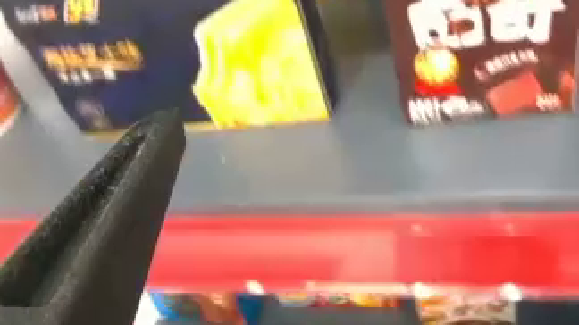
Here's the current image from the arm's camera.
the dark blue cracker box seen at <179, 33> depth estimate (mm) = 312
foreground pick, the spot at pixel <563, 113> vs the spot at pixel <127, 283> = spot at pixel <127, 283>
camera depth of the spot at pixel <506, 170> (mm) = 279
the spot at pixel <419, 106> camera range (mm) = 306
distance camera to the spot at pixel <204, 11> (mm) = 300
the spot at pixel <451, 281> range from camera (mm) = 282
